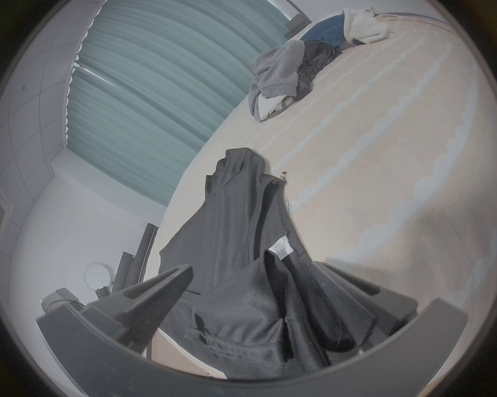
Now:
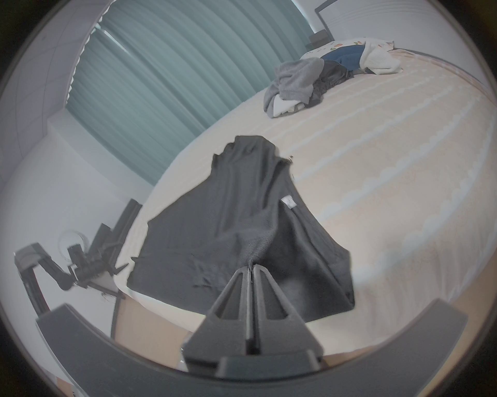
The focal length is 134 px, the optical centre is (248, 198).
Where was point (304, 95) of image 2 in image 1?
[289, 87]
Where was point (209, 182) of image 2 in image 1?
[205, 210]
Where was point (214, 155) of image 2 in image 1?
[207, 176]
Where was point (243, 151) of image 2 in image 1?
[233, 169]
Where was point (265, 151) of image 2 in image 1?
[253, 169]
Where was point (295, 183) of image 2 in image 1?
[292, 214]
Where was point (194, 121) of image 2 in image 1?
[192, 138]
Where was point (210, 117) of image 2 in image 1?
[207, 131]
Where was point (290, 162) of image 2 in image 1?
[282, 182]
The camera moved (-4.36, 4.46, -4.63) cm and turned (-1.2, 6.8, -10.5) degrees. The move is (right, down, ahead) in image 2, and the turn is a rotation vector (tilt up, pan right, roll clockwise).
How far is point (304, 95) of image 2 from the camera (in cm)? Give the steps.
Match in image 1: (289, 87)
Lens distortion: too large to triangulate
Depth ≈ 27.8 cm
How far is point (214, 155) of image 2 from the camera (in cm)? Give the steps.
Match in image 1: (207, 176)
Lens distortion: small
Without the rotation = (207, 176) rotated by (1.2, -6.8, 10.5) degrees = (194, 163)
Shift in x = 194 - 214 = -20 px
Pixels from centre = 194 - 248 = -54 px
Depth = (focal length × move right - pixels from centre × move ahead) / shift = (134 × (-4.36) - (-54) × (-4.63)) / (-20) = (-584.24 - 250.02) / (-20) = -834.26 / (-20) = 41.7 cm
